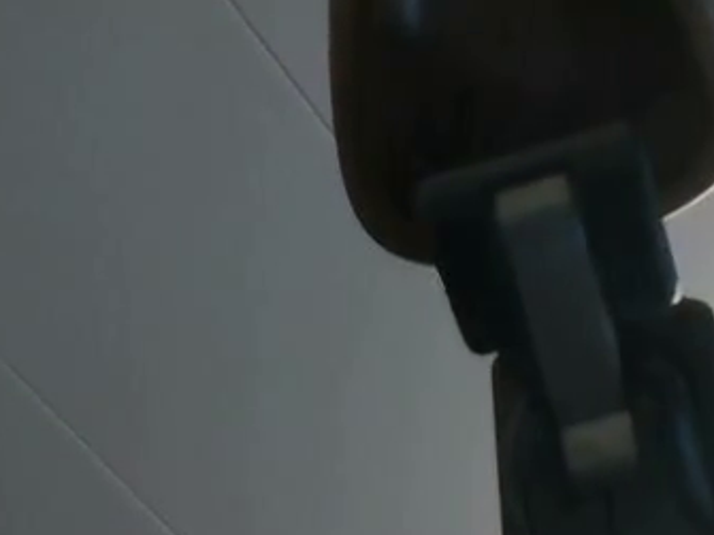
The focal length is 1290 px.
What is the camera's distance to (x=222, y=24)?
41.14 inches

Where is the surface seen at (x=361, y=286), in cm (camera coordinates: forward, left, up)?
(118.0, -0.4, -1.7)

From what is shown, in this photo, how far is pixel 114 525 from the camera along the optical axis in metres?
1.167

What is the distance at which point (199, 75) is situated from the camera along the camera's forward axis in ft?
3.454

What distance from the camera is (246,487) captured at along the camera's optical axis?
1.211m

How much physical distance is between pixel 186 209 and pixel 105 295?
9.7cm

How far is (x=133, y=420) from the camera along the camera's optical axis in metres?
1.137

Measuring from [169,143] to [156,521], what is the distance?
0.353 meters

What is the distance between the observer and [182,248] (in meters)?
1.096

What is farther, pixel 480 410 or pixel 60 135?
pixel 480 410

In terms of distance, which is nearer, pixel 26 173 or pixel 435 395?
pixel 26 173

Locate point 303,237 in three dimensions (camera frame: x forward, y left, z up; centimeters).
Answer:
(113.7, 4.6, 2.6)

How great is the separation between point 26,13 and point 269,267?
11.26 inches

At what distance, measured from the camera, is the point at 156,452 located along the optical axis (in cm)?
115.8

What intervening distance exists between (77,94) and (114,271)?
0.147 m

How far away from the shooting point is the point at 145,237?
108.1 centimetres

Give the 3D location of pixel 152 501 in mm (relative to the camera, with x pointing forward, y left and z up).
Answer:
(1173, 186, -213)

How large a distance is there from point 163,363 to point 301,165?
209 millimetres

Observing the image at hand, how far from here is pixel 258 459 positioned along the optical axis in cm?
120.5

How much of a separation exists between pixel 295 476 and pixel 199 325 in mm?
196
